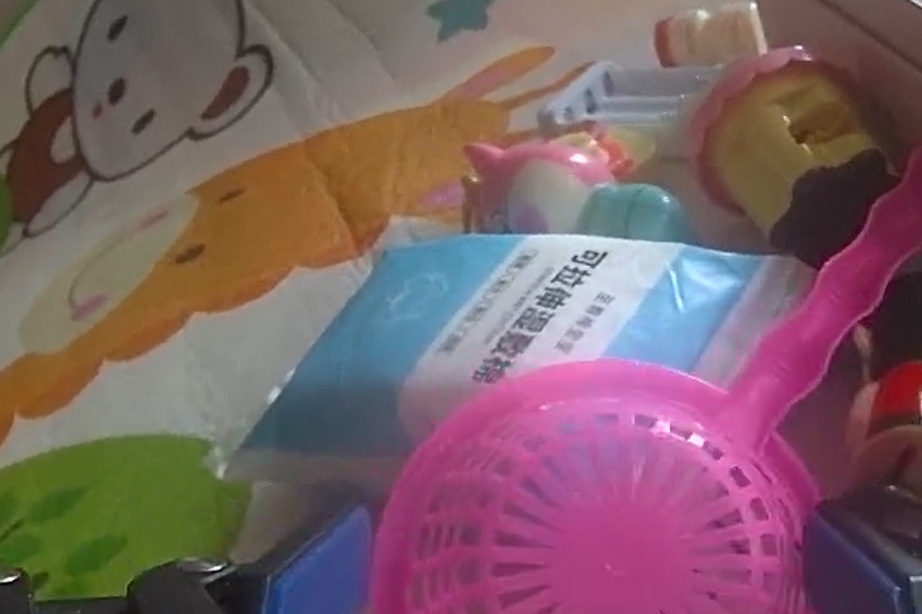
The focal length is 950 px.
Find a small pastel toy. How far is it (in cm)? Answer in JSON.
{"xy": [785, 151], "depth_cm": 23.4}
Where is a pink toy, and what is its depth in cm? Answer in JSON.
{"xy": [589, 569], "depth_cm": 12.4}
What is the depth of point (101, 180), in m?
0.580
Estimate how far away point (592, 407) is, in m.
0.134
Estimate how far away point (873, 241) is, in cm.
19.4
